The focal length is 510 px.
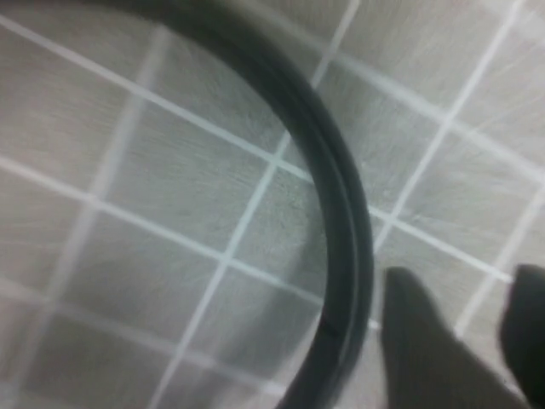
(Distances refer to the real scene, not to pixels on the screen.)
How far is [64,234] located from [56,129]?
0.143 ft

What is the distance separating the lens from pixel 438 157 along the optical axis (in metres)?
0.23

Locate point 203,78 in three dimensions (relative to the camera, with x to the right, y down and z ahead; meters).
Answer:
(-0.026, -0.054, 0.214)

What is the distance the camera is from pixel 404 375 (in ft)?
0.20

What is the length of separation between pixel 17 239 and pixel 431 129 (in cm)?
18.0

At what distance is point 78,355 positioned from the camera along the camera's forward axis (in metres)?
0.21

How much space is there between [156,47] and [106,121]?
0.04 metres

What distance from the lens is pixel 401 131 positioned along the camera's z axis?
0.731ft

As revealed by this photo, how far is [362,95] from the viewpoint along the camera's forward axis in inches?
8.64

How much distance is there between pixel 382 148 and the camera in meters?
0.22

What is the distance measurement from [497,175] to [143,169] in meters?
0.15

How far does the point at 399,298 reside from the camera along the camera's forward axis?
9.3cm

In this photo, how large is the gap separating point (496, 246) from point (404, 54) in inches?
3.72

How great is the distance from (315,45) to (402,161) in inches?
2.43

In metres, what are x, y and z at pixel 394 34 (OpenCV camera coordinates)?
(0.054, -0.074, 0.217)

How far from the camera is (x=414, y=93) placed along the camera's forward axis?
0.22 metres

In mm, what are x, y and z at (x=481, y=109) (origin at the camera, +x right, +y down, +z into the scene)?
(93, -43, 223)

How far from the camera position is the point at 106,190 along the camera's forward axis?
214 millimetres
